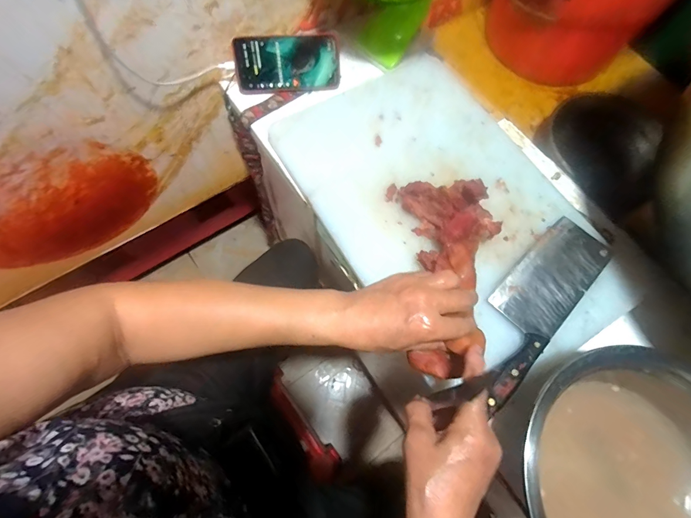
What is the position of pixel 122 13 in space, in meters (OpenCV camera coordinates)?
(-0.284, -0.314, 0.435)

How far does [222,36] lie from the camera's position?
0.53m

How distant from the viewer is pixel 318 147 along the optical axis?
51.1cm

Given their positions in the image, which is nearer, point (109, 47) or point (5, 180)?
point (109, 47)

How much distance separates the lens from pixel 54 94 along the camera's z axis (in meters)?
0.46

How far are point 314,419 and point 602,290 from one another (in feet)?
2.73

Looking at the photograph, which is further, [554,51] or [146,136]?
[554,51]

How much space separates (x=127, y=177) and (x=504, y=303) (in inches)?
26.41

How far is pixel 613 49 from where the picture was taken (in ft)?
2.15

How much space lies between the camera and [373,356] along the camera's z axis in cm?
105.4

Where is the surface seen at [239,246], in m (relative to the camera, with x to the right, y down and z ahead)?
(-0.385, -0.046, 1.234)

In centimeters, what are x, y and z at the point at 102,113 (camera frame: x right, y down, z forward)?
(-36.6, -21.9, 51.4)

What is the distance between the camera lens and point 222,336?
0.32 meters

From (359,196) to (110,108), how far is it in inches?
15.81

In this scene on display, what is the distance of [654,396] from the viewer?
387 mm

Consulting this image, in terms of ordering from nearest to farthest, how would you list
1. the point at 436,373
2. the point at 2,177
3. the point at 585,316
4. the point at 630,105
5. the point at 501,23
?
1. the point at 436,373
2. the point at 585,316
3. the point at 2,177
4. the point at 630,105
5. the point at 501,23

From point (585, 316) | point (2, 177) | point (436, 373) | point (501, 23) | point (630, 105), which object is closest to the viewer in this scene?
point (436, 373)

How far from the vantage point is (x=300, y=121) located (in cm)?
52.0

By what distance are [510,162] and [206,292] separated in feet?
1.55

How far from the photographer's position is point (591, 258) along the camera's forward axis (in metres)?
0.46

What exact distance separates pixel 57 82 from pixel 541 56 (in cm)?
80.5

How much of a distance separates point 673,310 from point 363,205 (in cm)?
46.6

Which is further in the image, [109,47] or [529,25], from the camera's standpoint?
[529,25]
